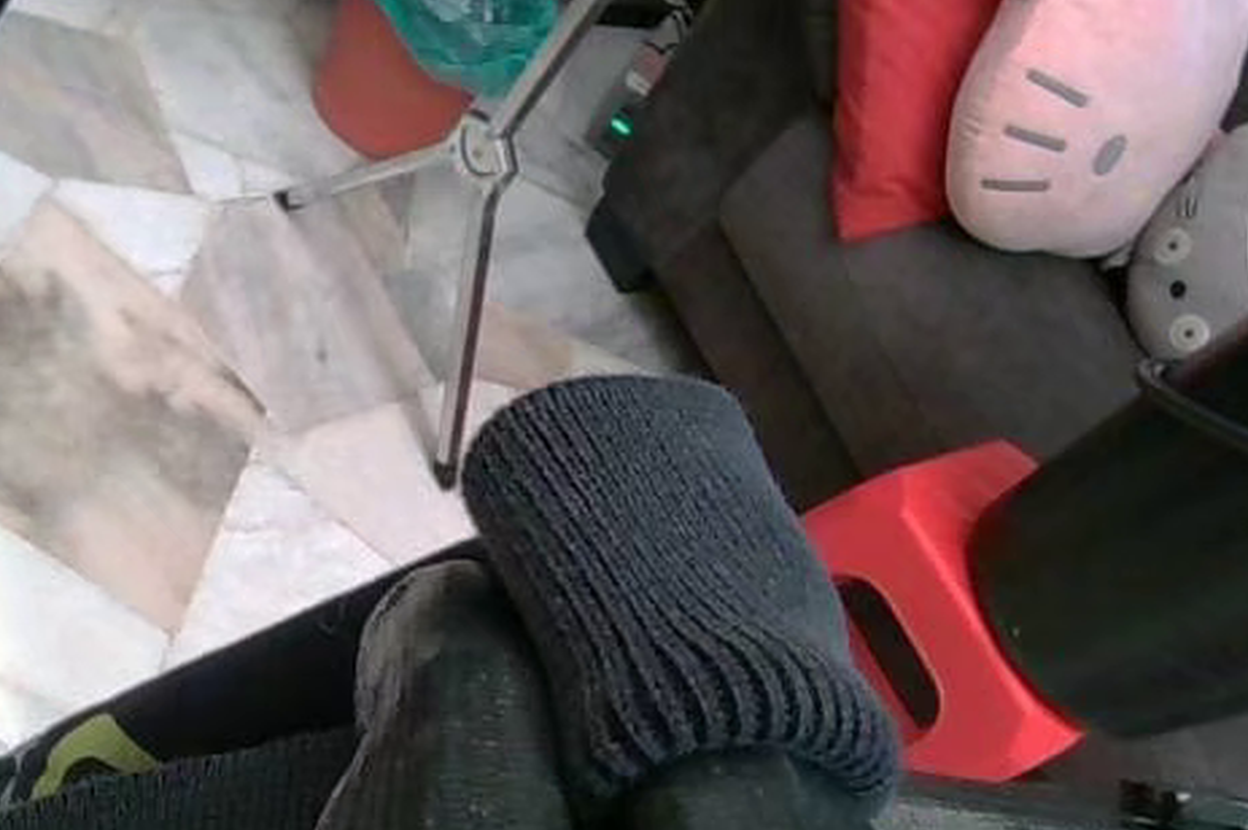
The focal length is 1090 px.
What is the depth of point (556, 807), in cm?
6.2
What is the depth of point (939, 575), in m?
0.926
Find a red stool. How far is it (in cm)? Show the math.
Location: (947, 629)
Endpoints: (908, 463), (1031, 768)
Apparent size = sqrt((1031 - 908)**2 + (768 - 463)**2) = 329 px
True size ~ 28.0 cm
Distance = focal length * true size / apparent size = 1090 * 28.0 / 329 = 92.8 cm
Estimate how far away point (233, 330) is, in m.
1.213
